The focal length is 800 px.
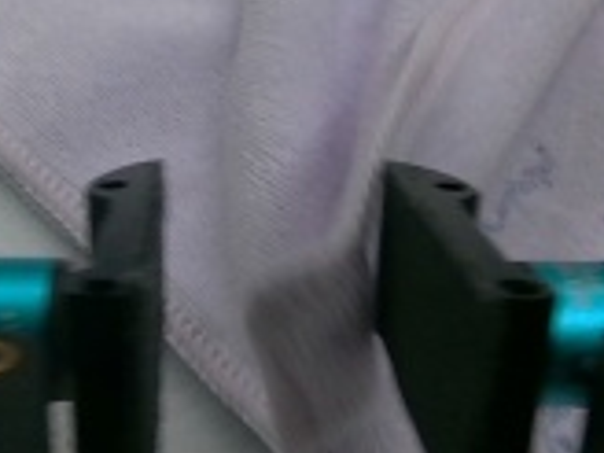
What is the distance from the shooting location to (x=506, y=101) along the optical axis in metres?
0.170

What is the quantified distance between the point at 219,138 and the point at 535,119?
67 mm

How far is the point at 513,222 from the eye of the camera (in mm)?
160

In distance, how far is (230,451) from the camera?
0.439 ft

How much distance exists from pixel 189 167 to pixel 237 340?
42 mm

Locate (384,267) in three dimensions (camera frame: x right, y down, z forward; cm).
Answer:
(1.1, 0.5, 11.1)

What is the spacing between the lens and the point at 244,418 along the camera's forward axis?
0.129 metres

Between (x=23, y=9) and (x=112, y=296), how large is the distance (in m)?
0.116

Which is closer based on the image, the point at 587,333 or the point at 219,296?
the point at 587,333

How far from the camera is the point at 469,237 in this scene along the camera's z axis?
89 mm

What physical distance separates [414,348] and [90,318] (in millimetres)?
39

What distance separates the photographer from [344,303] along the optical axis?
4.71 inches

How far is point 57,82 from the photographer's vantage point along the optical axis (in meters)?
0.159

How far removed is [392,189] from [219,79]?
0.075 metres

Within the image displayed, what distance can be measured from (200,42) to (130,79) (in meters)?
0.018

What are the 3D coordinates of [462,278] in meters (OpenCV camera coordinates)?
(0.016, 0.005, 0.083)

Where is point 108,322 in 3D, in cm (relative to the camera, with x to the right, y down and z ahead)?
(-1.9, 0.9, 7.5)

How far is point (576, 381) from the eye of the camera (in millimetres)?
82

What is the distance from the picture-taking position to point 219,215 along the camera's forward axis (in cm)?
14.9

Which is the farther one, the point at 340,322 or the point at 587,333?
the point at 340,322
